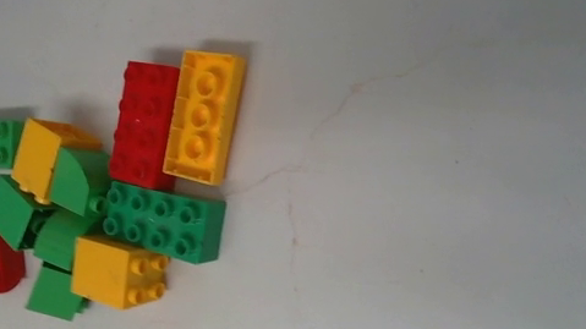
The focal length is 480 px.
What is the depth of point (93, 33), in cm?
29.2
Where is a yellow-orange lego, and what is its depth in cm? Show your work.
Location: (211, 76)
Endpoints: (192, 179), (215, 54)
Apparent size = √((215 - 192)² + (179 - 54)²) = 127 px
Real size ≈ 6.4 cm
Distance = focal length × real size / apparent size = 480 × 6.4 / 127 = 24.2 cm
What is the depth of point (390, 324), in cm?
21.2
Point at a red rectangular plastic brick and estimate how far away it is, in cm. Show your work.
Location: (151, 82)
Endpoints: (140, 184), (157, 65)
Apparent size = √((157 - 140)² + (184 - 65)²) = 120 px
Real size ≈ 6.2 cm
Distance = focal length × real size / apparent size = 480 × 6.2 / 120 = 24.8 cm
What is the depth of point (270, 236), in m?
0.24
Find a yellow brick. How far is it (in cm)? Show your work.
Location: (42, 141)
Endpoints: (18, 183), (71, 125)
Apparent size = √((71 - 18)² + (183 - 125)²) = 79 px
Real size ≈ 4.6 cm
Distance = focal length × real size / apparent size = 480 × 4.6 / 79 = 27.9 cm
